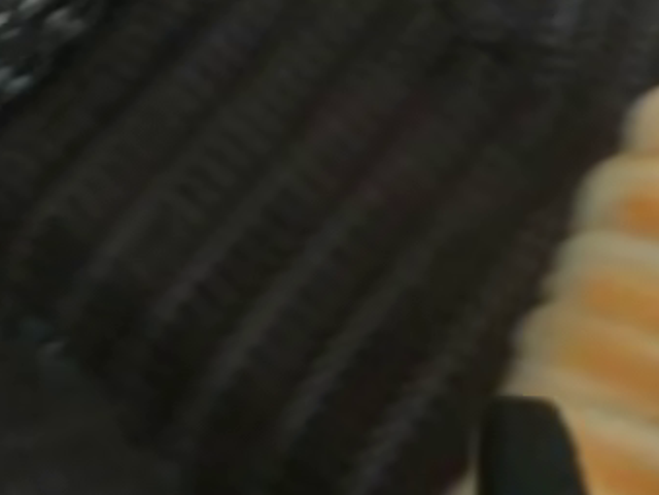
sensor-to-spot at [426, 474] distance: 26.8 cm.
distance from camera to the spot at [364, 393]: 27.5 cm.
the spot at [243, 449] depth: 27.4 cm.
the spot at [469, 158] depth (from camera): 28.9 cm.
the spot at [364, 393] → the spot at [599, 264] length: 7.2 cm.
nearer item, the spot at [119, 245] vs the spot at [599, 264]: The spot at [599, 264].
